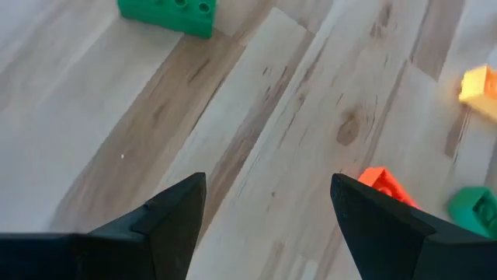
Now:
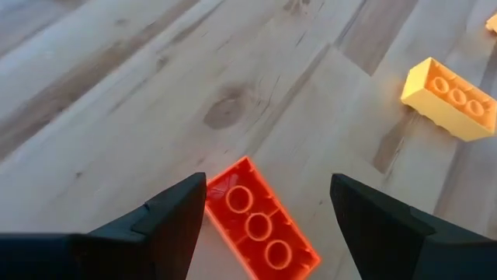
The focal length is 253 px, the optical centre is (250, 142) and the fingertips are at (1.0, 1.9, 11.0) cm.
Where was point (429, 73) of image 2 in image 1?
[486, 79]
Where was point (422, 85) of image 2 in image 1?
[481, 89]
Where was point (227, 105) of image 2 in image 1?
[348, 125]
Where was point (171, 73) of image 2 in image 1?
[308, 107]
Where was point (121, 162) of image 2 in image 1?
[295, 181]
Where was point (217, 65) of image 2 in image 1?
[335, 96]
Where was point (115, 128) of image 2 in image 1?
[285, 157]
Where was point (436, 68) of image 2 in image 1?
[491, 74]
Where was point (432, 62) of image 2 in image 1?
[488, 69]
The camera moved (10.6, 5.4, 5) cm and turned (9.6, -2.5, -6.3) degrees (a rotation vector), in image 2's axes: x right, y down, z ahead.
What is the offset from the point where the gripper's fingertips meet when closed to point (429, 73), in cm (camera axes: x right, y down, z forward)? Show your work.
Match in image 1: (486, 79)
Lens distortion: small
With the camera's turn undone = (486, 79) rotated by (-9.6, 2.5, 6.3) degrees = (506, 148)
Shift in x = 506 - 429 = 77 px
Pixels from centre = 506 - 250 = 256 px
Depth = (focal length × move right - pixels from centre × move ahead) / shift = (253 × 10.6 - 256 × 5) / 77 = (2681.8 - 1280) / 77 = 1401.8 / 77 = 18.2 cm
Right of the camera ≈ 13.1 cm
Down from the camera ≈ -5.0 cm
Offset = (right, down, depth) - fingertips = (13.1, -5.0, 18.2) - (1.0, 1.9, 11.0) = (12.1, -6.9, 7.2) cm
Between the fingers? no
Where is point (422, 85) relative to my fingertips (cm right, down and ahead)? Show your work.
Match in image 1: (481, 89)
Lens distortion: small
With the camera's turn undone = (481, 89) rotated by (-9.6, 2.5, 6.3) degrees = (501, 158)
Shift in x = 501 - 422 = 79 px
Pixels from centre = 501 - 250 = 251 px
Depth = (focal length × move right - pixels from centre × move ahead) / shift = (253 × 10.6 - 251 × 5) / 79 = (2681.8 - 1255) / 79 = 1426.8 / 79 = 18.1 cm
Right of the camera ≈ 12.6 cm
Down from the camera ≈ -4.1 cm
Offset = (right, down, depth) - fingertips = (12.6, -4.1, 18.1) - (1.0, 1.9, 11.0) = (11.6, -6.0, 7.1) cm
Between the fingers? no
